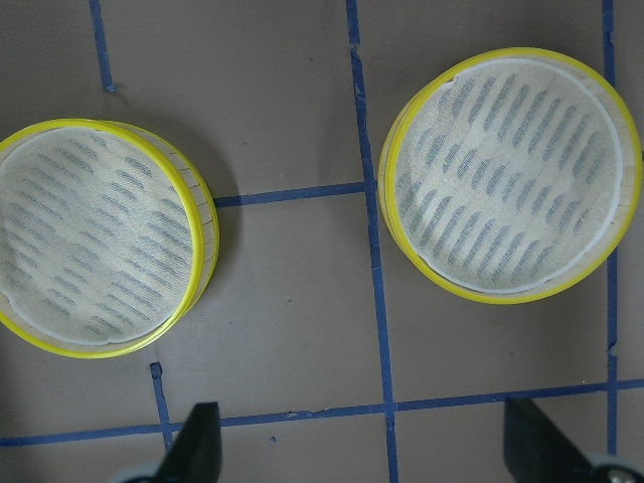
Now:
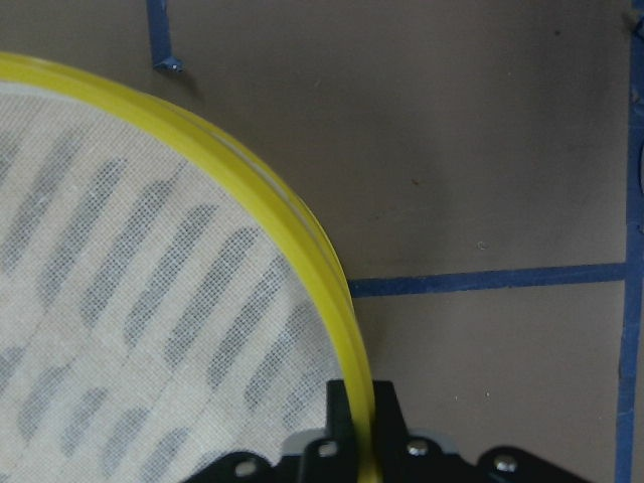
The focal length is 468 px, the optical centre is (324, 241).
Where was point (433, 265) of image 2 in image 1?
[258, 187]
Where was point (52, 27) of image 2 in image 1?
[52, 73]
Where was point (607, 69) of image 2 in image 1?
[340, 76]
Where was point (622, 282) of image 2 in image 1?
[364, 192]
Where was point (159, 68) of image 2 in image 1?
[106, 91]
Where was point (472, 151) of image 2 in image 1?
[272, 124]
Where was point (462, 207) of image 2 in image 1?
[270, 155]
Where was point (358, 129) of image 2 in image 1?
[211, 116]
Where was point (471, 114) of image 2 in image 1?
[269, 105]
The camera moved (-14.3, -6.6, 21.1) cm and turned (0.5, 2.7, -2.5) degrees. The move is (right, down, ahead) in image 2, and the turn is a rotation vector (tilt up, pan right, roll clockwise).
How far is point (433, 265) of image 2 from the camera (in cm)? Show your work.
Match in image 1: (258, 187)
Lens distortion: small
Corrected for the turn = (258, 187) rotated by (-0.5, -2.7, 2.5) degrees = (238, 187)
Parallax in x = 238 - 433 = -195 px
Pixels from centre = 238 - 324 = -86 px
Depth = (focal length * move right - pixels from centre * move ahead) / parallax = (468 * (-14.3) - (-86) * 21.1) / (-195) = (-6692.4 - (-1814.6)) / (-195) = -4877.8 / (-195) = 25.0 cm
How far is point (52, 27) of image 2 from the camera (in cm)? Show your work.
Match in image 1: (52, 73)
Lens distortion: small
Corrected for the turn = (52, 73) rotated by (-0.5, -2.7, 2.5) degrees = (30, 60)
Parallax in y = 60 - 27 = 33 px
Pixels from centre = 60 - 241 = -181 px
Depth = (focal length * move down - pixels from centre * move ahead) / parallax = (468 * (-6.6) - (-181) * 21.1) / 33 = (-3088.8 - (-3819.1)) / 33 = 730.3 / 33 = 22.1 cm
